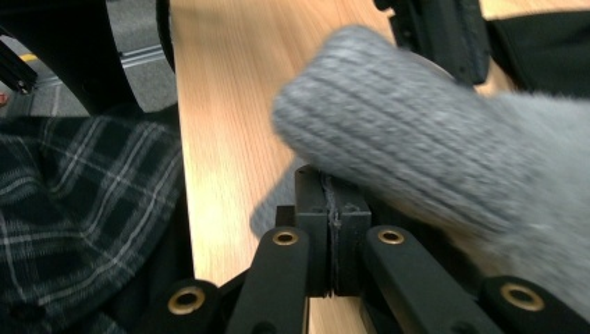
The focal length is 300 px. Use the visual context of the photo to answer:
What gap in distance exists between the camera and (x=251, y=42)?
8.87 inches

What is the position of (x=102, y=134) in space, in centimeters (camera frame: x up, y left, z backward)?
(2.7, 16.1, -25.2)

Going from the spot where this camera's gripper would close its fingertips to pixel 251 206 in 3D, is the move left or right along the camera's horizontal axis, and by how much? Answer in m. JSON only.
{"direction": "left", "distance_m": 0.032}

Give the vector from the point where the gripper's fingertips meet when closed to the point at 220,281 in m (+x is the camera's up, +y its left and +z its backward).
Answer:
(-0.048, 0.044, -0.032)

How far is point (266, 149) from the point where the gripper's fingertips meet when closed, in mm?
73

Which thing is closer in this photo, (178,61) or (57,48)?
(178,61)

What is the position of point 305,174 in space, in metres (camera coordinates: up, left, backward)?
(-0.003, -0.004, -0.102)

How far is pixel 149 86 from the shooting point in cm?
106.4

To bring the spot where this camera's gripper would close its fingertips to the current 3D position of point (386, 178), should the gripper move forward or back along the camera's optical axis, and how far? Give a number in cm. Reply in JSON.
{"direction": "back", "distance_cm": 2.9}

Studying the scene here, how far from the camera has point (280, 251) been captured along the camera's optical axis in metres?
0.07

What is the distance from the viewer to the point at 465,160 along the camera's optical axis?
3.85 inches

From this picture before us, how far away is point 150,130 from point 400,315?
0.24m

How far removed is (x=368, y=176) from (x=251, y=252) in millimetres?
87

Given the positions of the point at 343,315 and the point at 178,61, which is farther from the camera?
the point at 178,61

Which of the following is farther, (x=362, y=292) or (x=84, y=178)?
(x=84, y=178)

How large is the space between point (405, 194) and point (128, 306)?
0.19 meters

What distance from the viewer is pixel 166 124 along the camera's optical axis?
25.1 cm

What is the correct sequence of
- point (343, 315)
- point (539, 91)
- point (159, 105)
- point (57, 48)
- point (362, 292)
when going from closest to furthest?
1. point (362, 292)
2. point (343, 315)
3. point (539, 91)
4. point (57, 48)
5. point (159, 105)

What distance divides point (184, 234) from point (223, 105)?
0.10 meters

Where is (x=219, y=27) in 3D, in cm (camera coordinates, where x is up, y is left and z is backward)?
(11.0, 5.9, -23.7)

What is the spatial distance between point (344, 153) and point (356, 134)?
0.01 m

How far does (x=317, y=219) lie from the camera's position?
0.255ft

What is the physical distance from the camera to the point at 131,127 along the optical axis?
25.0 cm

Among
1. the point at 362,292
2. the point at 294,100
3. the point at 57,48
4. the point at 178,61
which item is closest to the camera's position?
the point at 362,292

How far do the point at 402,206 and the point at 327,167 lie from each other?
0.97 inches

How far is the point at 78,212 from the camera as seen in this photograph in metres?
0.23

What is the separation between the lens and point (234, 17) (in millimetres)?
241
